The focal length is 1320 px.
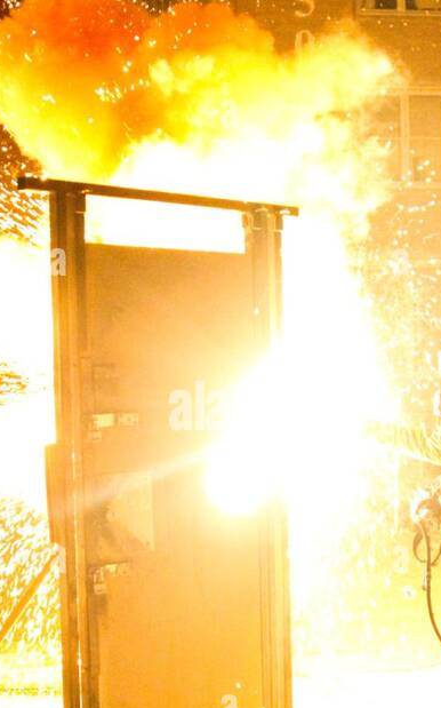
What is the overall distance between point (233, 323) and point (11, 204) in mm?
12586

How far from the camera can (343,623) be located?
11233 mm

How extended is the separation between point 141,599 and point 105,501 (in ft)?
1.57

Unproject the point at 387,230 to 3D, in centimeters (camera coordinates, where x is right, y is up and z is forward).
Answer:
(312, 228, 2476)

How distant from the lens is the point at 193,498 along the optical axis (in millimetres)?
5963

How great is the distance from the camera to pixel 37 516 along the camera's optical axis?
38.3 feet

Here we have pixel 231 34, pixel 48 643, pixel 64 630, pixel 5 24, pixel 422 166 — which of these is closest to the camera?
pixel 64 630

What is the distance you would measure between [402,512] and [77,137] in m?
12.2

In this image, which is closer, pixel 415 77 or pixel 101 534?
pixel 101 534

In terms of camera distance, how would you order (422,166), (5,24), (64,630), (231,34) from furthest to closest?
(422,166), (231,34), (5,24), (64,630)

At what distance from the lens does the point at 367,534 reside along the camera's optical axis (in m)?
17.8

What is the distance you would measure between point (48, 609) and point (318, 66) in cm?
1503

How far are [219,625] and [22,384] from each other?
991 cm

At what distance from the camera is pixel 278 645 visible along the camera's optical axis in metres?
6.23

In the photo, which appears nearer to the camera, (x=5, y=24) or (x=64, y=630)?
(x=64, y=630)

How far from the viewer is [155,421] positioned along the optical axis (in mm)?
5810

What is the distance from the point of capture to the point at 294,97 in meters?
14.7

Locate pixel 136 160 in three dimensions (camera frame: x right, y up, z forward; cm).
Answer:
(-48, 109, 763)

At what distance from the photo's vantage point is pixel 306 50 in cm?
2315

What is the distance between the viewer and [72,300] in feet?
18.0

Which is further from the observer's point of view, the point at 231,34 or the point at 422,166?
the point at 422,166

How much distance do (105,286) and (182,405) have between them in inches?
26.4

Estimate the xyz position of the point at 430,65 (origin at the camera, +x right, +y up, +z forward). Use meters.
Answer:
(3.95, 5.39, 25.30)
